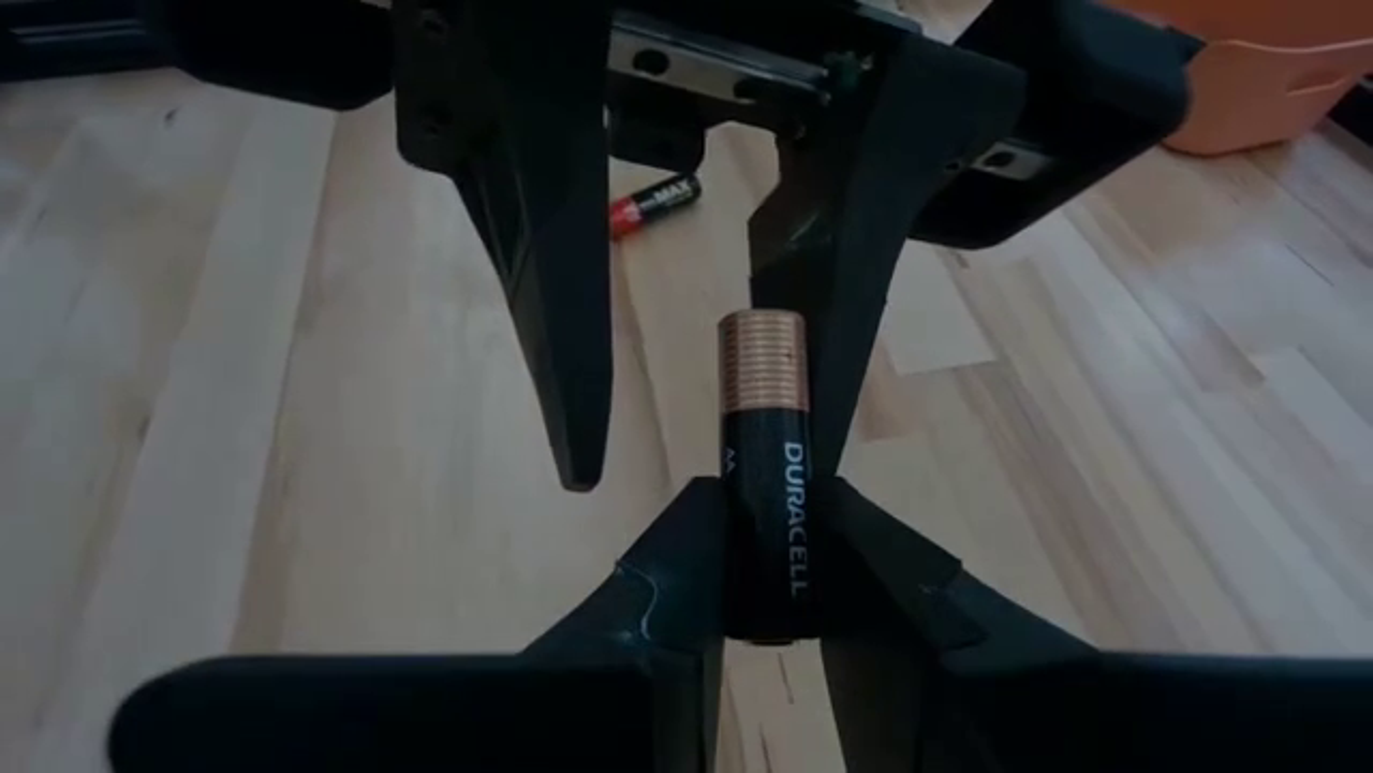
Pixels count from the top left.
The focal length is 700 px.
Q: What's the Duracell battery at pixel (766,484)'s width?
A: Edge to edge, the Duracell battery at pixel (766,484) spans 1.2cm.
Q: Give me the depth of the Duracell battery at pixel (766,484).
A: Along the camera's viewing axis, the Duracell battery at pixel (766,484) is 9.8cm out.
